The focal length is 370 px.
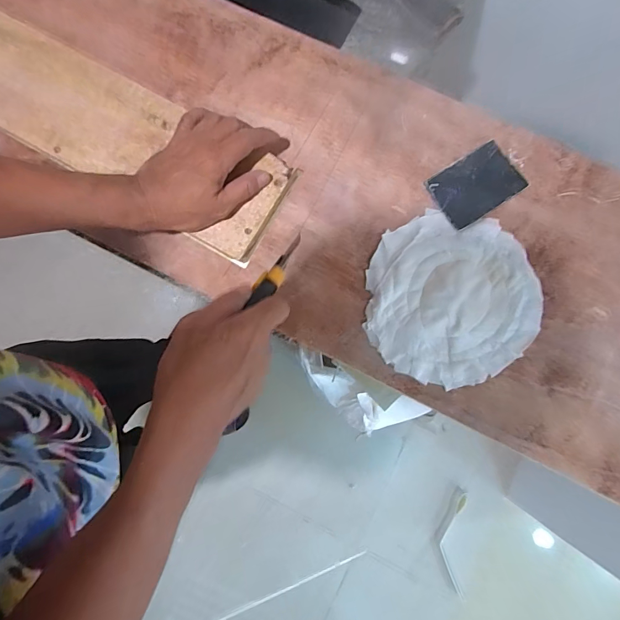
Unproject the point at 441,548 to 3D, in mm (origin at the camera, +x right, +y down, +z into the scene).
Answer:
(411, 746, 1150)

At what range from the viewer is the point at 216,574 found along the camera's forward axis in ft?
3.802

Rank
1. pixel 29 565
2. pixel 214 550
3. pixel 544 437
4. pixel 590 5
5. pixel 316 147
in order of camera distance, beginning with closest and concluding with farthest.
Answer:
pixel 29 565, pixel 544 437, pixel 316 147, pixel 590 5, pixel 214 550

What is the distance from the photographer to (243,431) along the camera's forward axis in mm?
1263

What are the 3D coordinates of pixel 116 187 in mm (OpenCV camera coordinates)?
(-172, -109, 327)

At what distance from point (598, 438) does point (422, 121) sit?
0.384 metres

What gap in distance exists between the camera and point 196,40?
0.444 m

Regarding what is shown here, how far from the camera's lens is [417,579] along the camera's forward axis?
1.153 meters

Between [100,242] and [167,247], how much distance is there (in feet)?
0.259

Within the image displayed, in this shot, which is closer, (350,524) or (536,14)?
(536,14)

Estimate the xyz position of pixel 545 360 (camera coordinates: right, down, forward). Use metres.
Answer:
(0.244, 0.052, 0.382)

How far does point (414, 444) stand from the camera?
4.013 feet

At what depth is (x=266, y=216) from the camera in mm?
392

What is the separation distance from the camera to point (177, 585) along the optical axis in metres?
1.135

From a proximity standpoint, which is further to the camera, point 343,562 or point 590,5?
point 343,562

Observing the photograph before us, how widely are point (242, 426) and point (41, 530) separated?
3.177 feet

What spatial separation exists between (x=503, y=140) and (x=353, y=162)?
6.71 inches

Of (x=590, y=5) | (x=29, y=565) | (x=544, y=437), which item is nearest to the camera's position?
(x=29, y=565)

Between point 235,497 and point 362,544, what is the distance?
0.440 metres

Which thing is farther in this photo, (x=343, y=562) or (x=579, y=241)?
(x=343, y=562)

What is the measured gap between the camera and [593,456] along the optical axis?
0.366 m

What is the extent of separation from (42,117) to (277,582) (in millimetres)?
1343

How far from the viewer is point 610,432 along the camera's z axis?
37.0cm
